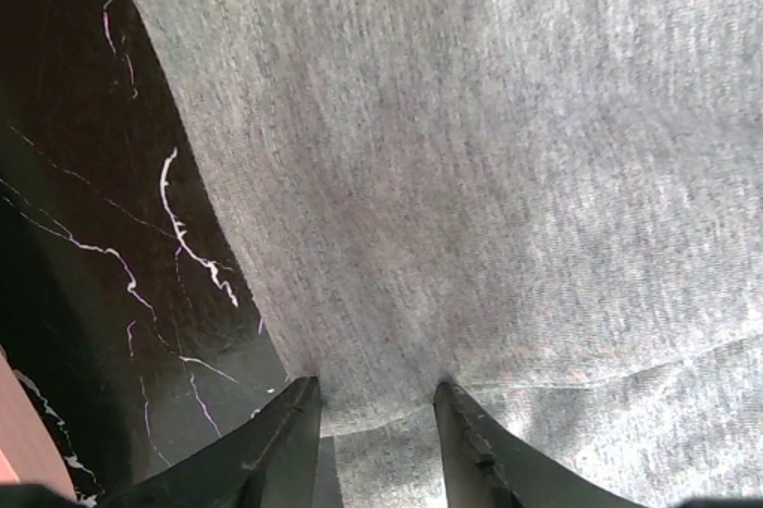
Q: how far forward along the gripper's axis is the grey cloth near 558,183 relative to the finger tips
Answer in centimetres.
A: 1.7 cm
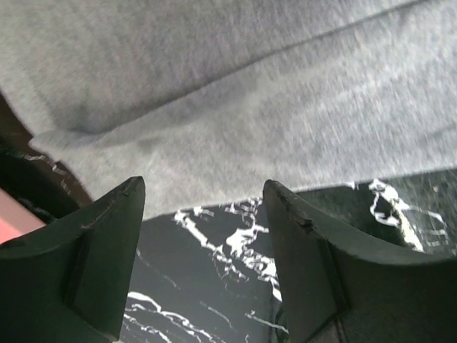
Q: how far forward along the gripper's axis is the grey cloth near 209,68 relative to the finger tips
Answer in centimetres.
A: 3.4 cm
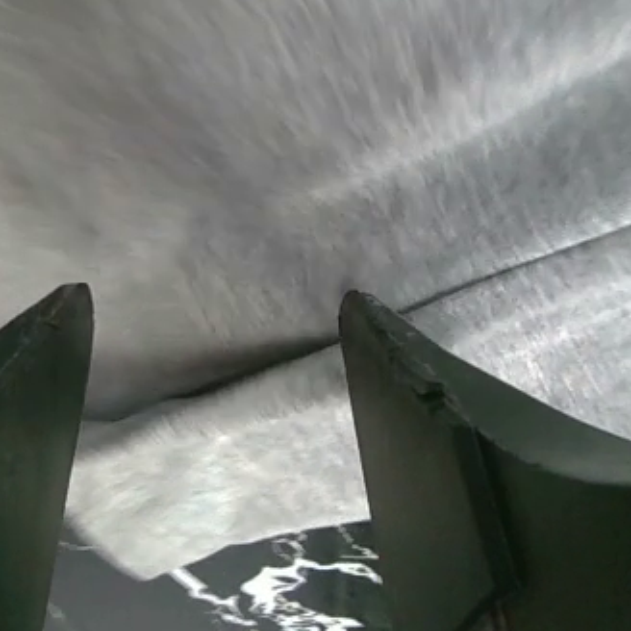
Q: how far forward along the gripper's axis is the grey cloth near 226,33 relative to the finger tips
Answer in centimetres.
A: 2.9 cm
